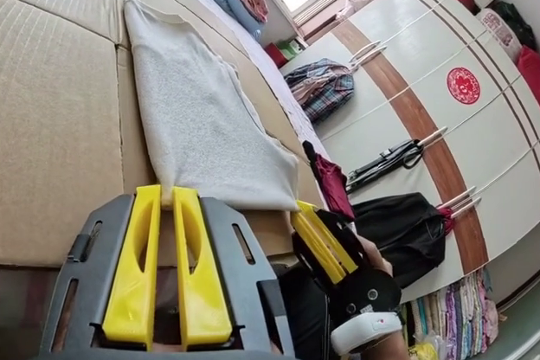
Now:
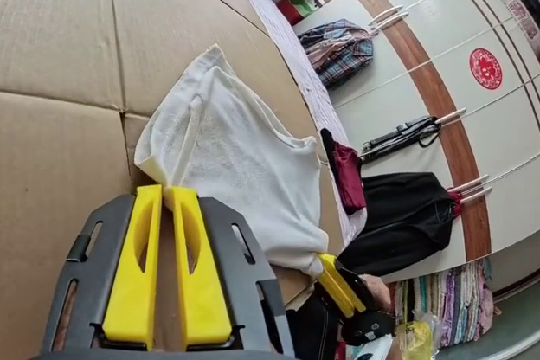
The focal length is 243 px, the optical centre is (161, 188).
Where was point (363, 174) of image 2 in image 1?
[351, 199]
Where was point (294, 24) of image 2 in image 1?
[279, 66]
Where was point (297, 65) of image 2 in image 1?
[280, 91]
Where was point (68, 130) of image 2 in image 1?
[65, 21]
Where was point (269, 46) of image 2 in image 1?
[246, 61]
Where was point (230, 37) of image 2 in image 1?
[205, 39]
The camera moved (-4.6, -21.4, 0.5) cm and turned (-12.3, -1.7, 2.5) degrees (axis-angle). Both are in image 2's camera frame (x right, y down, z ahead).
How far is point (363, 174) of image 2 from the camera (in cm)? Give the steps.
In image 1: (351, 199)
Lens distortion: too large to triangulate
Depth: about 178.1 cm
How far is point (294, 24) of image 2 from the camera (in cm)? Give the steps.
In image 1: (279, 66)
Lens distortion: too large to triangulate
Depth: about 222.6 cm
